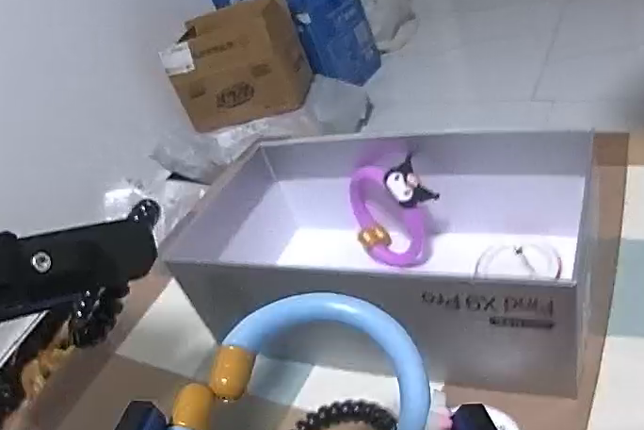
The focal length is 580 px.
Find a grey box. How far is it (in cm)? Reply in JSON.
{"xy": [275, 227], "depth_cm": 32.9}
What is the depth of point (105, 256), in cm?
15.5
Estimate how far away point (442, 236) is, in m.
0.30
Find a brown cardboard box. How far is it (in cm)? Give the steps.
Location: (238, 66)
Endpoints: (175, 89), (299, 43)
Size in the image = sqrt((299 - 175)^2 + (89 - 43)^2) = 132 px
True size ≈ 28.3 cm
Depth = focal length * true size / size in the image = 580 * 28.3 / 132 = 124.3 cm
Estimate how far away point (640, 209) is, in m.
0.26
